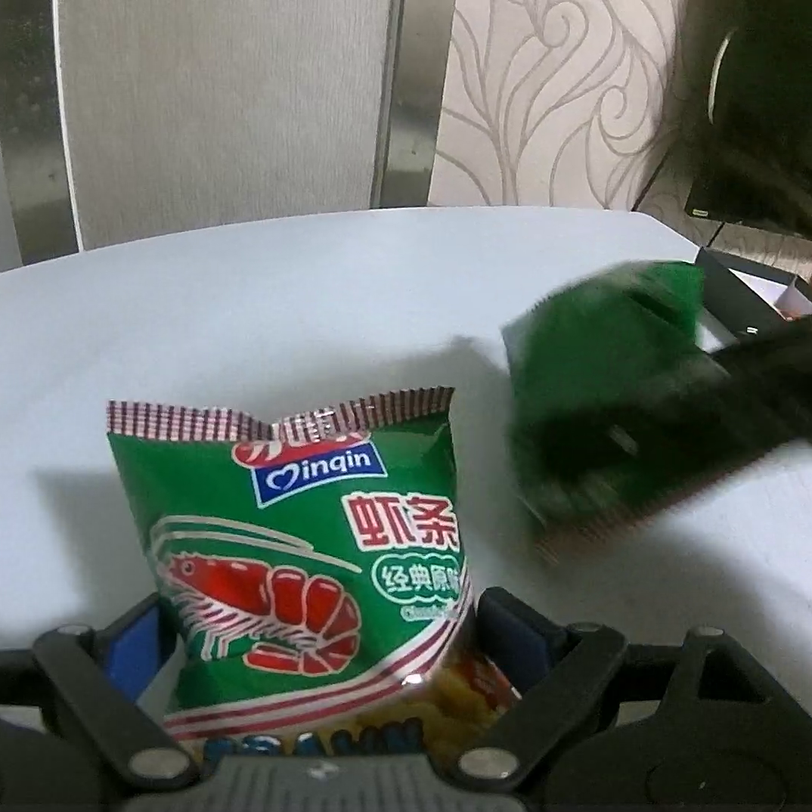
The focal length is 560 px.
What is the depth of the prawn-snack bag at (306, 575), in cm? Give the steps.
Physical size ≈ 6.6 cm
Endpoints: (166, 603), (461, 546)
Size in pixels = √((461 − 166)² + (603 − 546)²) = 300 px
Distance from the camera = focal length × physical size / size in pixels = 560 × 6.6 / 300 = 12.3 cm
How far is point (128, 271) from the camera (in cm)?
32.6
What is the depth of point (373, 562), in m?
0.112
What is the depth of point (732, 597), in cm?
18.1
